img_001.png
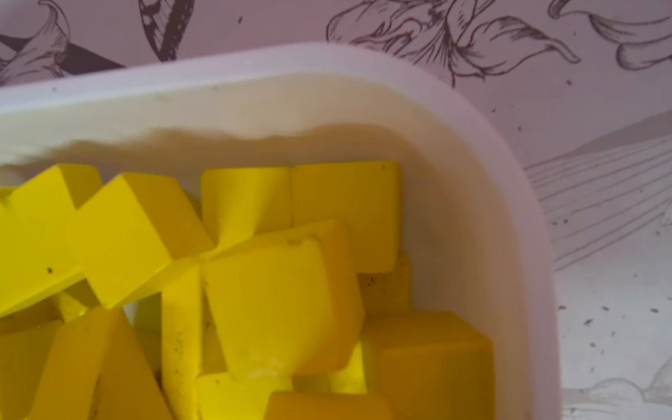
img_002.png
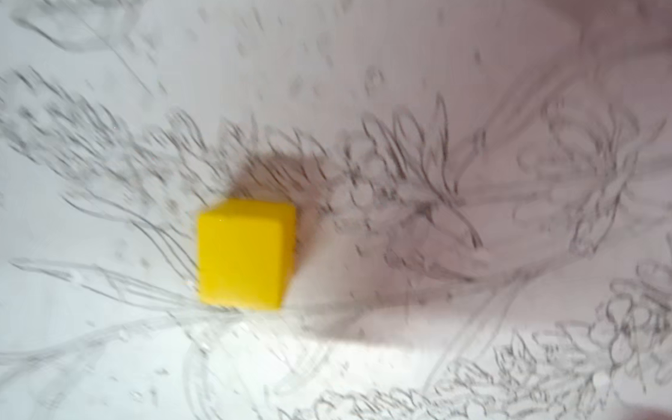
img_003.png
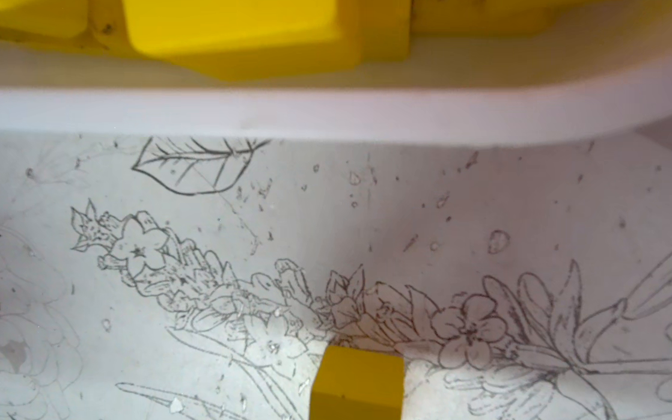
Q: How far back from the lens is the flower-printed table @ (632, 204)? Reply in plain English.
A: It's roughly 10.8 cm from the lens.
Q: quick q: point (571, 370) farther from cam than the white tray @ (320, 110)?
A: yes
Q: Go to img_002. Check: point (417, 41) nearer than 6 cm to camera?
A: no
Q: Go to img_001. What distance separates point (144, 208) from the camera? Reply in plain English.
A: I'd say 10.2 cm.
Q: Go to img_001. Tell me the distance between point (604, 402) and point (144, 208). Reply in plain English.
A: Roughly 15.6 cm.
